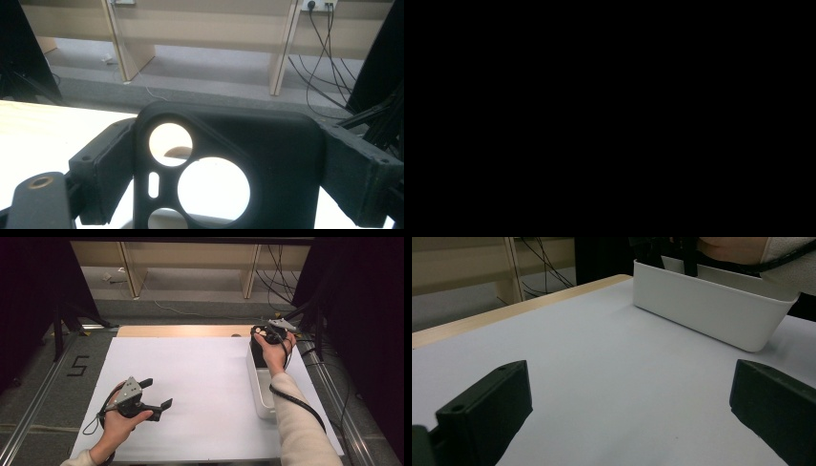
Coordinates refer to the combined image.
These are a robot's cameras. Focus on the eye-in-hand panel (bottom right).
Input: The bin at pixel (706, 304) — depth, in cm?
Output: Around 34.4 centimetres.
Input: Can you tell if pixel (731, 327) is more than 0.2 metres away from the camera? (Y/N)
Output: Y.
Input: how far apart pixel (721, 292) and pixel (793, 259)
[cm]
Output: Around 8.8 centimetres.
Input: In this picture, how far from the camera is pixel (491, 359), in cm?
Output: Around 29.0 centimetres.
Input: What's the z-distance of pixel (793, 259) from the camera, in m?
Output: Around 0.269 metres.
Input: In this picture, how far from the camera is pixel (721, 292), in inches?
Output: Around 12.6 inches.
